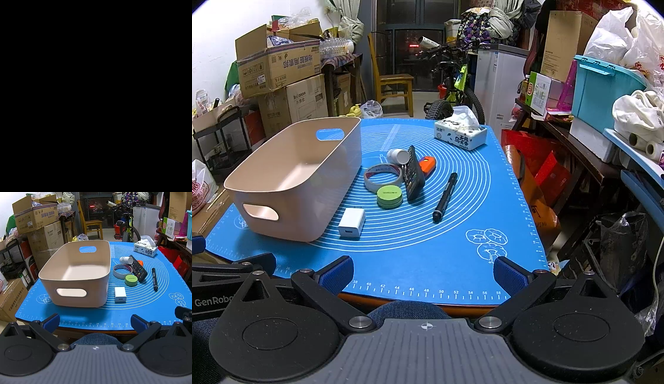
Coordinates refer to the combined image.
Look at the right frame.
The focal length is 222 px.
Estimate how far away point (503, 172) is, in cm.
52.7
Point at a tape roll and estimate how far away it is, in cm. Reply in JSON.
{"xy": [370, 180], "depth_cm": 48.4}
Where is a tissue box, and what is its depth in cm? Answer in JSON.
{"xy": [461, 134], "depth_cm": 59.6}
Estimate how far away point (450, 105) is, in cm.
105.7
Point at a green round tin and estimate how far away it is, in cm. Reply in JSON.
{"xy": [390, 196], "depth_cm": 41.2}
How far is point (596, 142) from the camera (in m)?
0.642
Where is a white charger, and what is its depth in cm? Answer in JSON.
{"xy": [351, 226], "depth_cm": 34.2}
